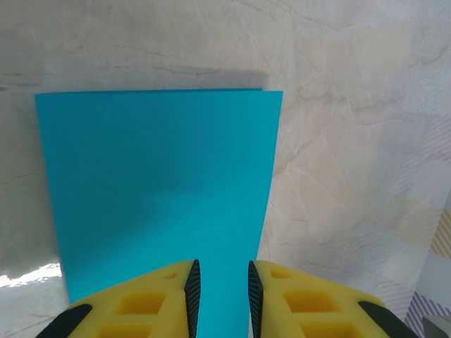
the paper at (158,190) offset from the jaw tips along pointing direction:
2.4 centimetres
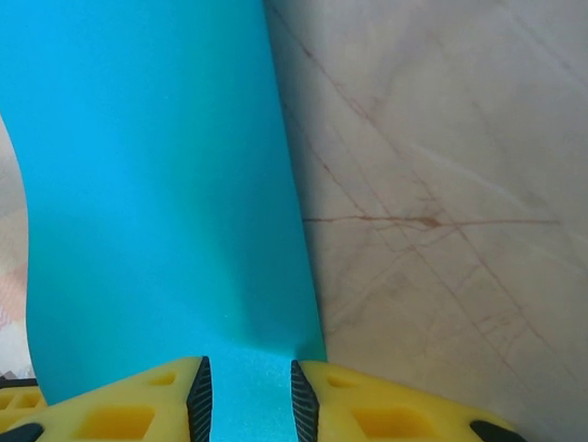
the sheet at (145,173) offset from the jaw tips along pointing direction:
1.6 centimetres
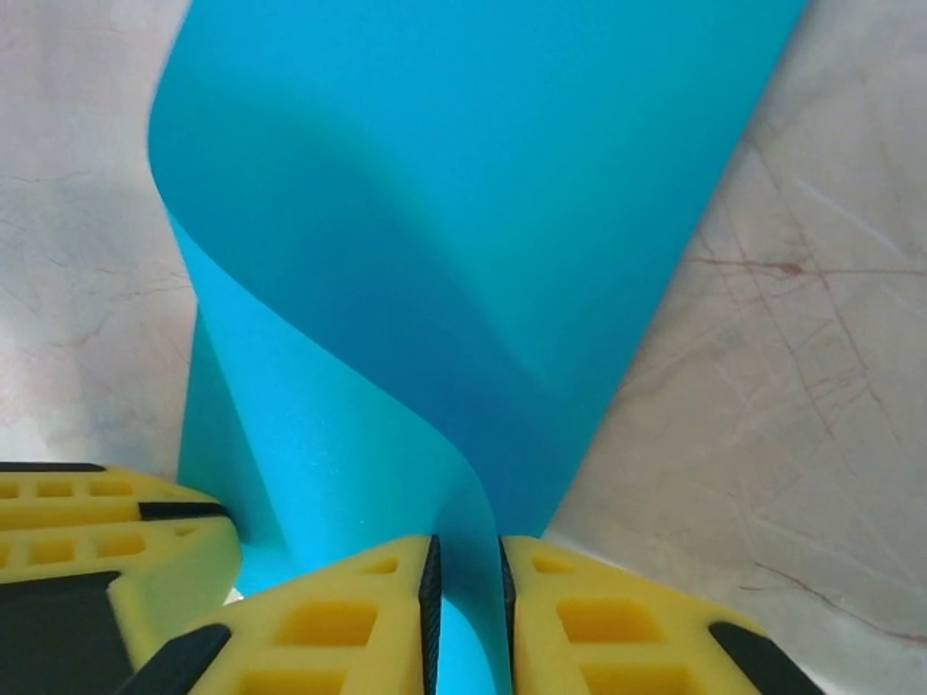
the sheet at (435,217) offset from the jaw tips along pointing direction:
2.6 centimetres
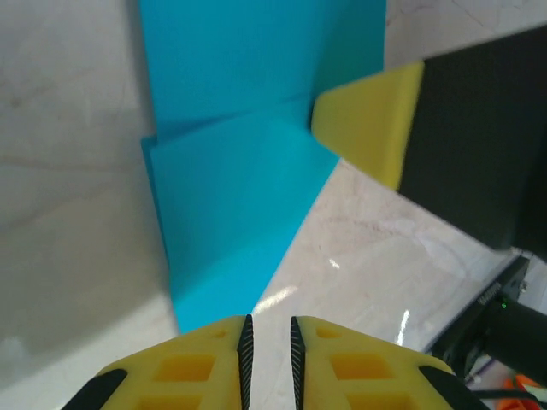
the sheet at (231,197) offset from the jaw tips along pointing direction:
3.0 centimetres
